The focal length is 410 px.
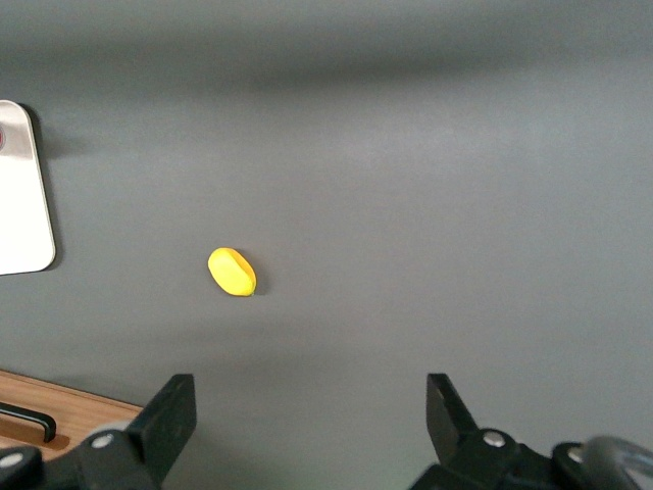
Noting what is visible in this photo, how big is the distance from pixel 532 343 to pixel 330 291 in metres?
0.319

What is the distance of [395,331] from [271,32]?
0.466m

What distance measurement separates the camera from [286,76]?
0.566m

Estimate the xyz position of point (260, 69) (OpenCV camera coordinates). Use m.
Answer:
(-0.100, -0.240, 0.566)

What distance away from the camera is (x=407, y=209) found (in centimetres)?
59.0

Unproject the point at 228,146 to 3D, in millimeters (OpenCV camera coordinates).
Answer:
(-151, -137, 582)

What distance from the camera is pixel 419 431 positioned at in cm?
67.1

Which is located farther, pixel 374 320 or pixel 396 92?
pixel 374 320

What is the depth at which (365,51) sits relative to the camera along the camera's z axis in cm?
56.0

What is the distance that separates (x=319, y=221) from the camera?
0.597 metres

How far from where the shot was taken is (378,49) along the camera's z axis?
0.559 meters

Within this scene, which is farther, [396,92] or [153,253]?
[153,253]

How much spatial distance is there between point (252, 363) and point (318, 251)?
0.684ft

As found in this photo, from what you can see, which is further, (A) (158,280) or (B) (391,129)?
(A) (158,280)

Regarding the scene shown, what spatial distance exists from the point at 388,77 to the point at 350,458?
593 mm

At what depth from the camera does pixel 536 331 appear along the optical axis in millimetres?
617

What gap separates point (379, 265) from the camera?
605 mm

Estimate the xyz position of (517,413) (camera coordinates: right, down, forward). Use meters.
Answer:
(0.294, 0.273, 0.647)

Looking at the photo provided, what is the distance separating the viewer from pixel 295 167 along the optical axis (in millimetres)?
586

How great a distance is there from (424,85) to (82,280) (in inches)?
23.05

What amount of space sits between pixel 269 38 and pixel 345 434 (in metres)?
0.607
